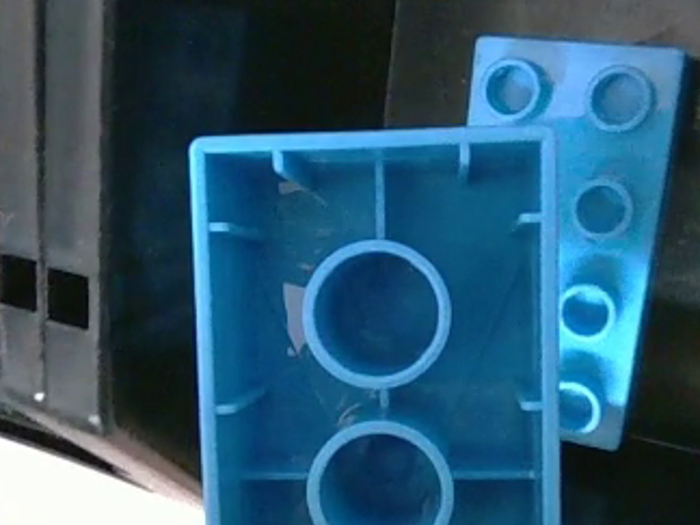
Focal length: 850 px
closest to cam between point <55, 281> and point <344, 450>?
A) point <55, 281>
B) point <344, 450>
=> B
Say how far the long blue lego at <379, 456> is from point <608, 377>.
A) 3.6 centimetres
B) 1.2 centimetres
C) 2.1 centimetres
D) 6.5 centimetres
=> D
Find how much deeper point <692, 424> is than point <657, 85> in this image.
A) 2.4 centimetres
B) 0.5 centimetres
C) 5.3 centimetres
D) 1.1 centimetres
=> A
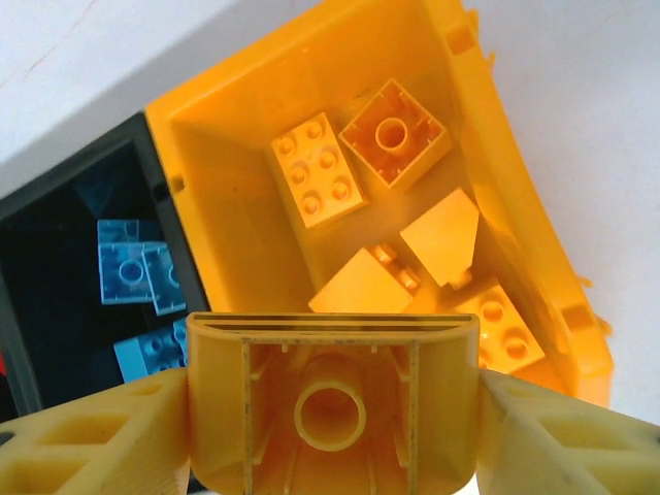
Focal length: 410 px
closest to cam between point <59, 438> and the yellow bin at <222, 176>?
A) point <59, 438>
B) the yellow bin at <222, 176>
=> A
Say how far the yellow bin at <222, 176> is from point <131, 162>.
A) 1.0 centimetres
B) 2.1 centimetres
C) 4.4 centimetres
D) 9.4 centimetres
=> C
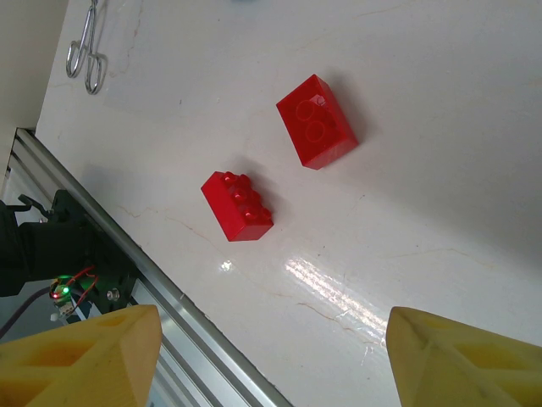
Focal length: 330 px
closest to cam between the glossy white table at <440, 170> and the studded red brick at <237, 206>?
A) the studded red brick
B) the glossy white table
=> B
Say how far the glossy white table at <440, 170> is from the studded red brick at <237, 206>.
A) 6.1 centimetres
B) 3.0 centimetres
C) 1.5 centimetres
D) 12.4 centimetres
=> D
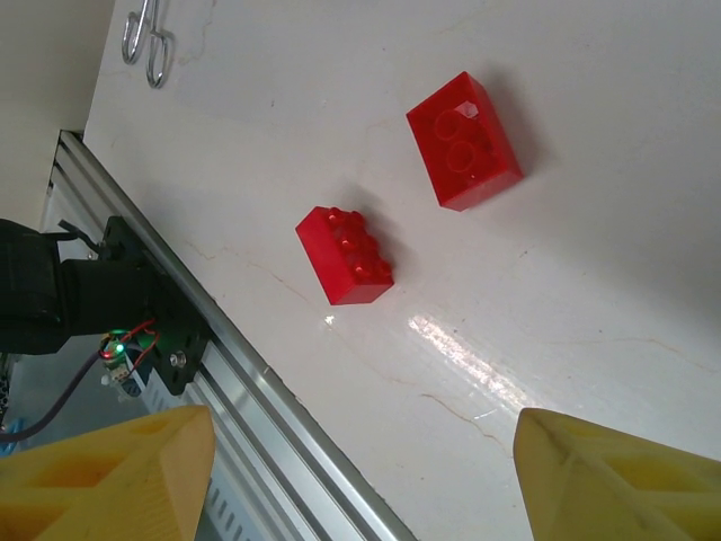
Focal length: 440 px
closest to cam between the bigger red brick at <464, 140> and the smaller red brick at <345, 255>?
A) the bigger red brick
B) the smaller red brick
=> A
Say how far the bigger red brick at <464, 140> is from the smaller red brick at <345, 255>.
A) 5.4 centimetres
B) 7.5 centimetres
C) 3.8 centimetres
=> B
